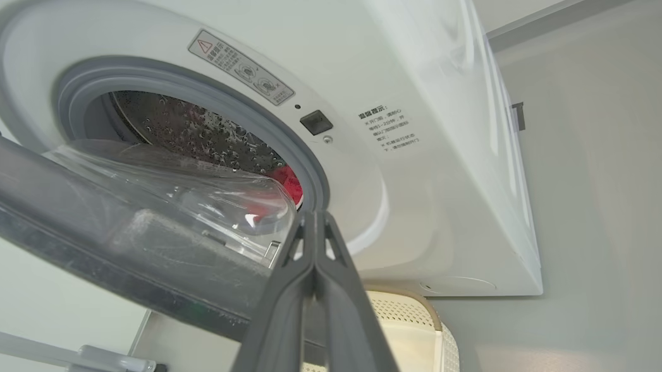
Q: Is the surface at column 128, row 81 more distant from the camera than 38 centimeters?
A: no
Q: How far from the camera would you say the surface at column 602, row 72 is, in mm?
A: 627 millimeters
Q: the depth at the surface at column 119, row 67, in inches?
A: 8.3 inches
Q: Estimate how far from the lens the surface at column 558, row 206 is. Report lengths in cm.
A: 53.3 centimeters
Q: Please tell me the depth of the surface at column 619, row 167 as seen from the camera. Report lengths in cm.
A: 51.9 centimeters
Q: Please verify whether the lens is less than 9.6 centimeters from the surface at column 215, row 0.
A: no
